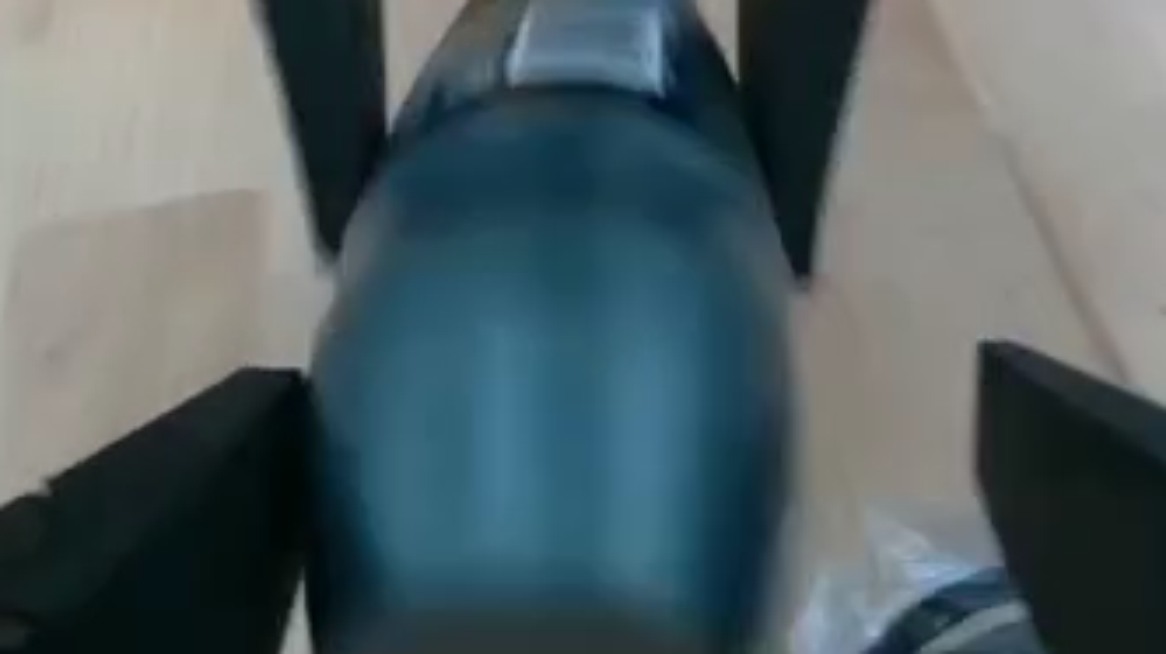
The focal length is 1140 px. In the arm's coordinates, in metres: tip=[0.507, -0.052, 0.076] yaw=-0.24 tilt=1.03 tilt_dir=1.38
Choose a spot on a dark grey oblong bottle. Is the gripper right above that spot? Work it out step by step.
Dark grey oblong bottle: pixel (554, 354)
Where the gripper would land: (643, 384)
Offset right in the image ≈ -0.007 m
Offset up in the image ≈ -0.009 m (measured in the arm's xy plane; from this camera angle, the point appears above the landing spot)
Image right, in the arm's axes = (cos(yaw), sin(yaw)) = (cos(-0.24), sin(-0.24)) = (0.971, -0.238)
Image up, in the arm's axes = (-sin(yaw), cos(yaw)) = (0.238, 0.971)
Move = offset right · image right + offset up · image up = -0.007 · (0.971, -0.238) + (-0.009) · (0.238, 0.971) = (-0.009, -0.007) m
Goal = tip + move = (0.507, -0.052) + (-0.009, -0.007) = (0.498, -0.059) m
Length of the move = √((-0.009)² + (-0.007)²) = 0.011 m
Lined up (within 0.02 m)? 0.011 < 0.02, so yes
